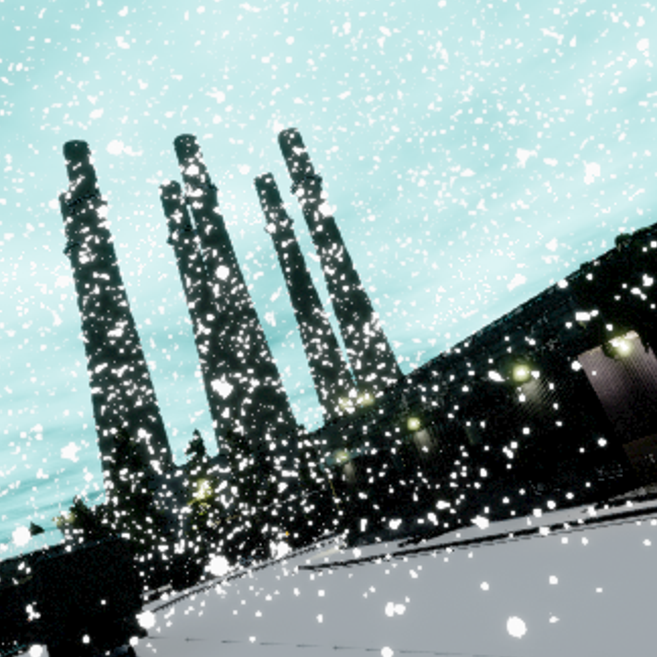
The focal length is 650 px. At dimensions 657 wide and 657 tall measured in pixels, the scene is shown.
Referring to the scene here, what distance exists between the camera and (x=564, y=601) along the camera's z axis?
45.7ft

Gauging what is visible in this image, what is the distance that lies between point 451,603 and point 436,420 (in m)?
18.3

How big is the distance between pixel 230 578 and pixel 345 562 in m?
25.6

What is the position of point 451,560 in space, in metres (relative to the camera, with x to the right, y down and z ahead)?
(4.22, 8.24, 25.63)

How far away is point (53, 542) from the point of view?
70.7m

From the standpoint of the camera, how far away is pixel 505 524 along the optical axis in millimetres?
29941

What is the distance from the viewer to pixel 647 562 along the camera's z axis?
15.2 meters

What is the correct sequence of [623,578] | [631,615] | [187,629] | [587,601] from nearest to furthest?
[631,615], [587,601], [623,578], [187,629]

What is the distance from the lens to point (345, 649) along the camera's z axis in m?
14.0

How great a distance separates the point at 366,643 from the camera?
13765mm

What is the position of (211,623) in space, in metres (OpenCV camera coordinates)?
(-5.26, 12.45, 29.09)

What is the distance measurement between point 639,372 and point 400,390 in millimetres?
13430

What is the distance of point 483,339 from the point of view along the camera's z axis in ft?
102

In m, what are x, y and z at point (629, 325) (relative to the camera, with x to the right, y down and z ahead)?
(10.27, -0.34, 24.34)

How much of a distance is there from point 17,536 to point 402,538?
36919 mm

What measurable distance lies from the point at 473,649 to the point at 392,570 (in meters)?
17.8

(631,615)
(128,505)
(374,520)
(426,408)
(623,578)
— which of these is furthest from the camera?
(128,505)

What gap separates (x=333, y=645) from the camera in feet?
47.9

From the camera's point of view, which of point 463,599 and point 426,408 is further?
point 426,408

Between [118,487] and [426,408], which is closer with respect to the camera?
[426,408]

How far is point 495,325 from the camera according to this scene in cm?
3004

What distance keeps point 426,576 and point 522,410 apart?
9.53 meters

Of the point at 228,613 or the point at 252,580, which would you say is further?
the point at 252,580
